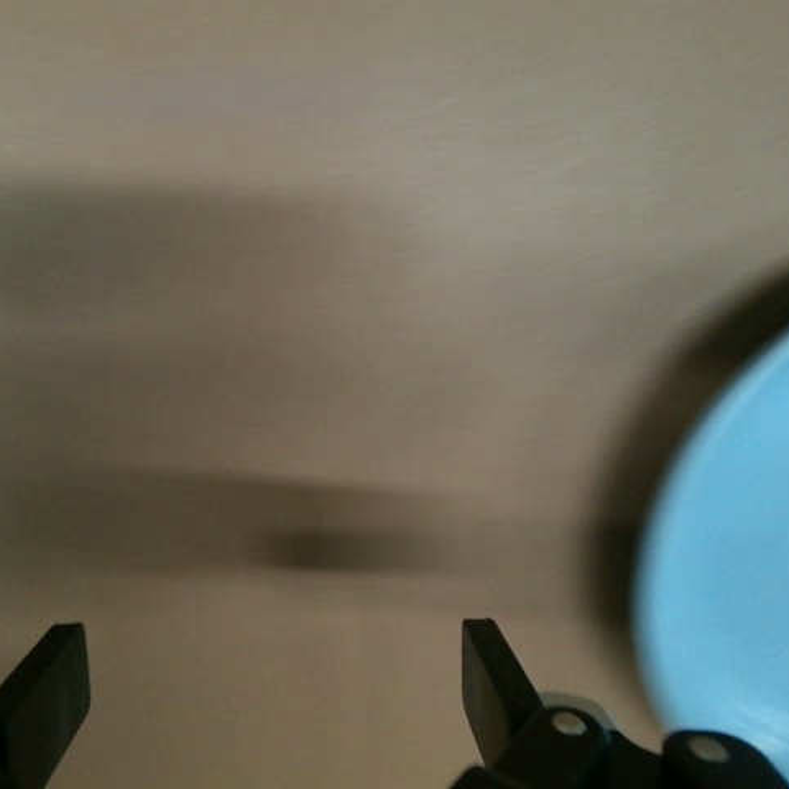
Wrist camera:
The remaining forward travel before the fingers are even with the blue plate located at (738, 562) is 40 millimetres.
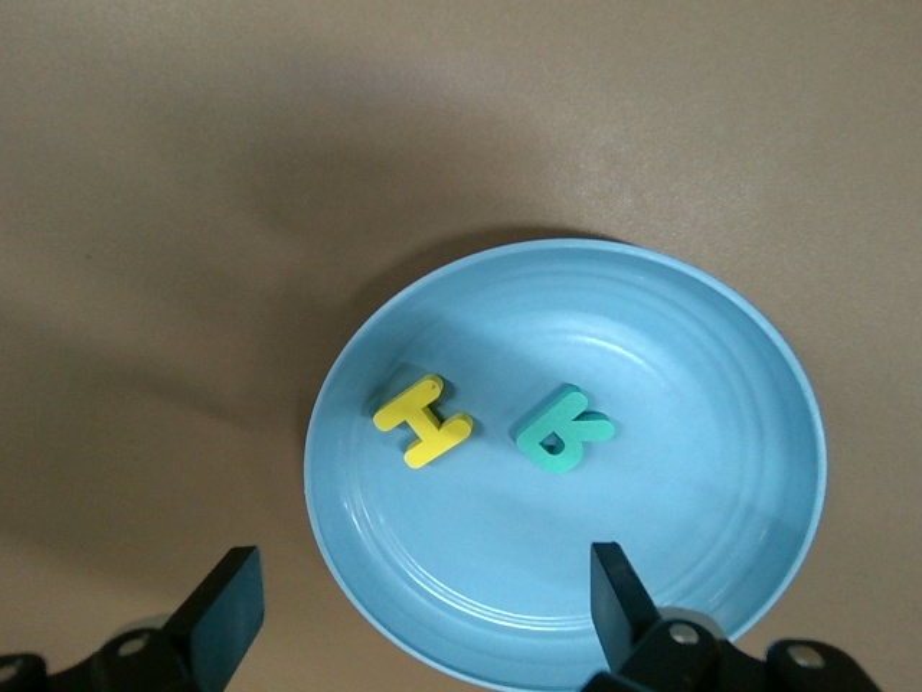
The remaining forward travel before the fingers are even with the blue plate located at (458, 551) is 78 millimetres.
